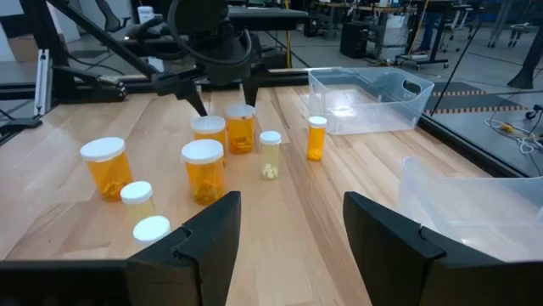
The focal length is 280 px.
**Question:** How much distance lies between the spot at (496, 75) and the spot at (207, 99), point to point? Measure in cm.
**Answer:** Roughly 485.6 cm.

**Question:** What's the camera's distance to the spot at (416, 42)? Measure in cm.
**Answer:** 436.5 cm.

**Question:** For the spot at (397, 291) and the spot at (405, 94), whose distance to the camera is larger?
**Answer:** The spot at (405, 94) lies farther out.

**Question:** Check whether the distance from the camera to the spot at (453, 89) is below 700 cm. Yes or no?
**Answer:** Yes.

